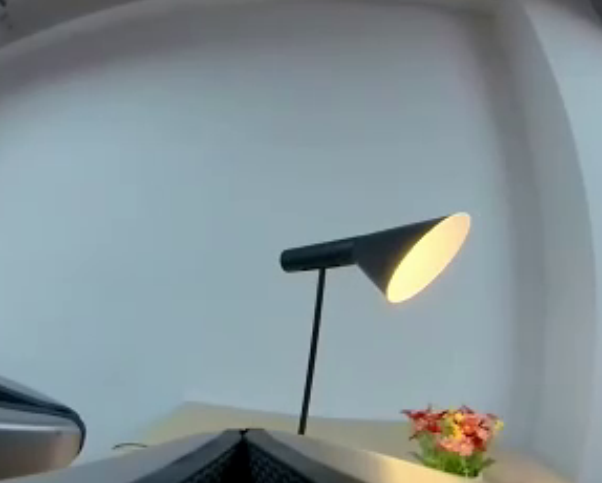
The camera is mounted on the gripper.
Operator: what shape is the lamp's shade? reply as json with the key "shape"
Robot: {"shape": "cone"}
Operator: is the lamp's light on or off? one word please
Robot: on
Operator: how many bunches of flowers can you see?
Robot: just one
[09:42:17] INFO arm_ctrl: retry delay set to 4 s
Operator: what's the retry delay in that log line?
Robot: 4 s
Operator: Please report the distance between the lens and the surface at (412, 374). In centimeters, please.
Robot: Its depth is about 97.9 cm.
